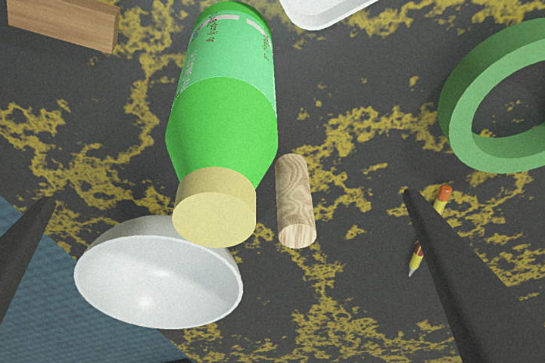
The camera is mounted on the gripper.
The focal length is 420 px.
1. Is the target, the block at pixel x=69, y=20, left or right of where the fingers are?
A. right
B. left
B
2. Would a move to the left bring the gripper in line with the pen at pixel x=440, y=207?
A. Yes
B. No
B
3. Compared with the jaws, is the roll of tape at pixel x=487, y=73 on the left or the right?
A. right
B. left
A
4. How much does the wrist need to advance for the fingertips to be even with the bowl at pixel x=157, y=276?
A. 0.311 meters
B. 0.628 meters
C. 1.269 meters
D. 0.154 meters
D
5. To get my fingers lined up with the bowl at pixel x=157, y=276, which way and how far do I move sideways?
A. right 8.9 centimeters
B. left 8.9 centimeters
B
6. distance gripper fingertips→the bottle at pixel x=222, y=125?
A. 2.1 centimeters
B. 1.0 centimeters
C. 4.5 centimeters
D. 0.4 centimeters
C
